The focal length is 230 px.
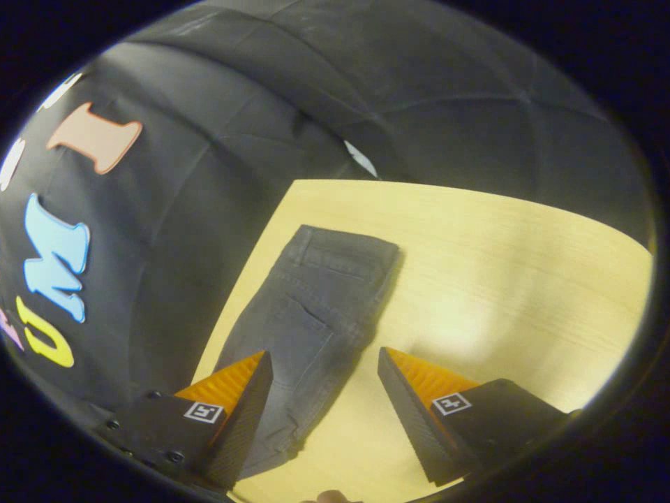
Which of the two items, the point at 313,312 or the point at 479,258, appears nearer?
the point at 479,258

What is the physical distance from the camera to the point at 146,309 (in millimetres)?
385

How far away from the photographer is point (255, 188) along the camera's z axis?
52.5cm

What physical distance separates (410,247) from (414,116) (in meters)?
0.31

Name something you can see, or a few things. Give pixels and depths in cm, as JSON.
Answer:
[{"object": "jeans", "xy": [311, 307], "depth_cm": 25.3}, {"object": "cloth wall", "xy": [207, 209], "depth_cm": 45.6}, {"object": "table", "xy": [501, 280], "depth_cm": 15.3}]

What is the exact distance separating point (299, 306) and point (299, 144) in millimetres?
476

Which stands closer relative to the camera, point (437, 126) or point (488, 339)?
point (488, 339)

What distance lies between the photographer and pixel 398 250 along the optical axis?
22.7cm

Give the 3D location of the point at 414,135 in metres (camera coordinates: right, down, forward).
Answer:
(0.166, -0.269, 0.379)

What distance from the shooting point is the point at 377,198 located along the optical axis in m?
0.29

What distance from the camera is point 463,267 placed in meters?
0.18

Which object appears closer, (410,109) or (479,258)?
(479,258)

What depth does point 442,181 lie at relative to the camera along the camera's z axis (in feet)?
1.53

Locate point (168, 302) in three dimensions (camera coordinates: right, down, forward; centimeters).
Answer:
(-40.6, 14.1, 42.2)

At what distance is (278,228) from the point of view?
1.413 ft

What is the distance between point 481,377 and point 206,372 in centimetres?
52.7

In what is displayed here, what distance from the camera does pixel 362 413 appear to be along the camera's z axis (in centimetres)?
16.8

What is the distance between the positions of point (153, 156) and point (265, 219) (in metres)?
0.35
